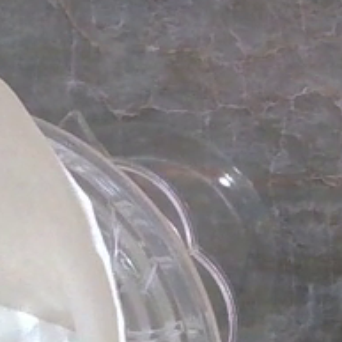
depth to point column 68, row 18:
31.5cm
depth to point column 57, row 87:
31.5cm
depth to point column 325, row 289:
29.4cm
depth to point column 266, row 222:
29.9cm
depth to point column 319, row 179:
29.5cm
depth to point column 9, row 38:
31.9cm
